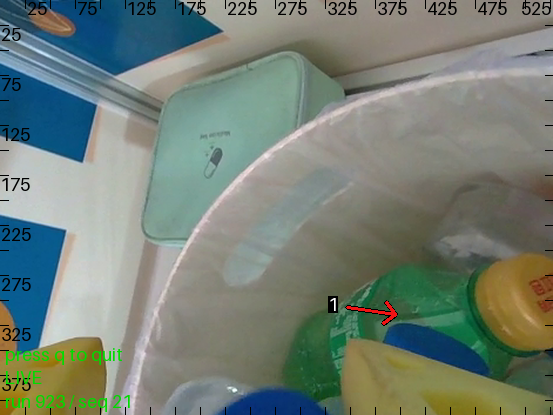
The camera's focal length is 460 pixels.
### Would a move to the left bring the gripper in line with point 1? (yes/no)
No

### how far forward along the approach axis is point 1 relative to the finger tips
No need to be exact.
Roughly 70 mm

